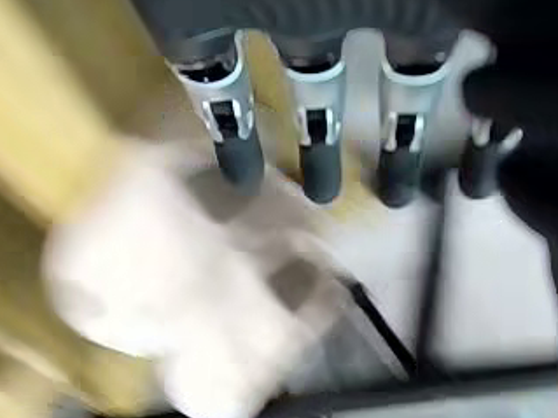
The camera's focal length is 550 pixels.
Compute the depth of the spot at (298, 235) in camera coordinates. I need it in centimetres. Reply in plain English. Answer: I'd say 44.8 cm.
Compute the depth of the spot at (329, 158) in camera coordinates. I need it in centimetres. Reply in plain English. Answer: I'd say 24.2 cm.
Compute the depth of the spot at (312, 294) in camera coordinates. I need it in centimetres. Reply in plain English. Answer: I'd say 44.4 cm.
